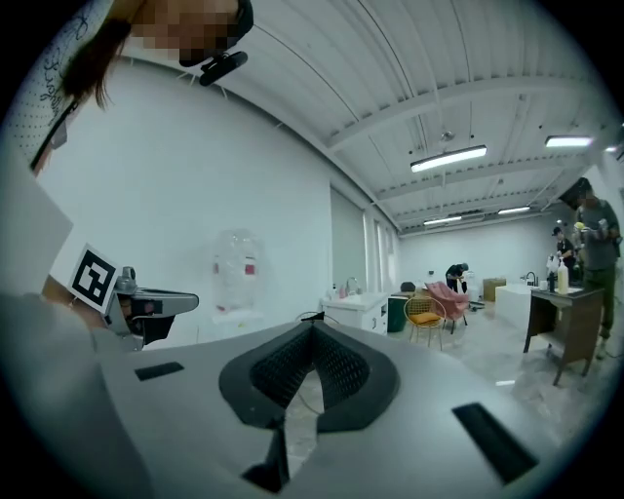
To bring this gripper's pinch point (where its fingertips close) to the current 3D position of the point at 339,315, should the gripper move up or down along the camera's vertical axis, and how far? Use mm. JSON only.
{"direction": "down", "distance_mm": 609}

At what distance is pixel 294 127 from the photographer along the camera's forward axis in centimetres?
137.1

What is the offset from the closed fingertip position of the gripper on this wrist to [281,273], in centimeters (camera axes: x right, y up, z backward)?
(-26.8, -15.7, -114.5)

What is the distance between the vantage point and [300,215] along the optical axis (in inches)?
59.62

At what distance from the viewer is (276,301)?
117.3 cm

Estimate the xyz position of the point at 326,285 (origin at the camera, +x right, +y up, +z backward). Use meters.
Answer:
(0.152, -0.416, -1.675)

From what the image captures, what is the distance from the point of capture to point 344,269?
2.281m

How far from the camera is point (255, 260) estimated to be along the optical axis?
83.7 centimetres

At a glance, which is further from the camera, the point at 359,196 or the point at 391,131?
the point at 359,196

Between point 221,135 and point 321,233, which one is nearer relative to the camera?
point 221,135

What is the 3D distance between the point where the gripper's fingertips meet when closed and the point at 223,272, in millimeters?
786

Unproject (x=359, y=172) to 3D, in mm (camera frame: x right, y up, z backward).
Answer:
(835, 1395, -2416)

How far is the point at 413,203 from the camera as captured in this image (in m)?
3.333

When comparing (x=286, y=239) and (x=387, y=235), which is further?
(x=387, y=235)

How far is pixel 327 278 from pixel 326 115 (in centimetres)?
194.2

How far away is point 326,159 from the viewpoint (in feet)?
6.747

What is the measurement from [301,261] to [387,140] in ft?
6.636

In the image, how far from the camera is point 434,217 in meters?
3.585

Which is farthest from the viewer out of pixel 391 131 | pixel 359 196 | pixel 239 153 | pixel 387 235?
pixel 387 235

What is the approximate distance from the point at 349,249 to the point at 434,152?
2.152 metres

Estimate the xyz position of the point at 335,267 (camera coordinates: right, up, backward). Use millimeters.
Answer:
(330, -264, -2093)

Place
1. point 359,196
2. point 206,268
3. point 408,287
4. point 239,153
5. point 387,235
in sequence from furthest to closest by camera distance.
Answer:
1. point 387,235
2. point 408,287
3. point 359,196
4. point 239,153
5. point 206,268

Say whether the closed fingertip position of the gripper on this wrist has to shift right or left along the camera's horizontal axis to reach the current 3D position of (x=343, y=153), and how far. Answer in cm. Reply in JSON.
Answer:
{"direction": "right", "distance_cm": 47.6}

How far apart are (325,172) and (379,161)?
992 millimetres

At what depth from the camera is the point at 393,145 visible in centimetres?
172.8

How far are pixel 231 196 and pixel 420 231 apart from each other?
498.3 centimetres

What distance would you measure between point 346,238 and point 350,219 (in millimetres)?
446
